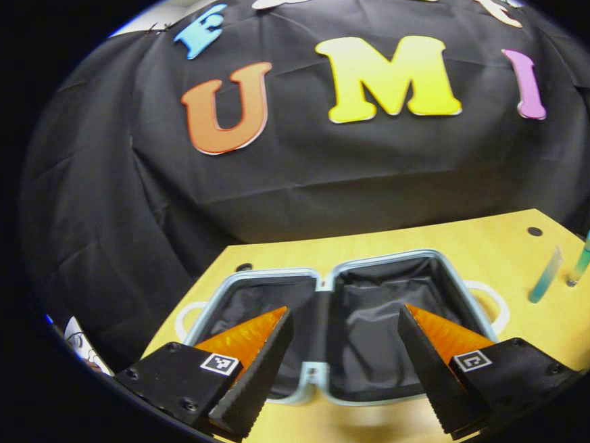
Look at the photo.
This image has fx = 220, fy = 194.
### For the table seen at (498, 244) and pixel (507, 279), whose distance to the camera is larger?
table seen at (498, 244)

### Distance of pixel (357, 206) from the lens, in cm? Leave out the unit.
54.6

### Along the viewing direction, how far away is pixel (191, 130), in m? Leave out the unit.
0.560

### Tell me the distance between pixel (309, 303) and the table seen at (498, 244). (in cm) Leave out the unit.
47.9

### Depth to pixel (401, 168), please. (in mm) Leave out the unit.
465

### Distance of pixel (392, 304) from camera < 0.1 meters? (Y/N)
N

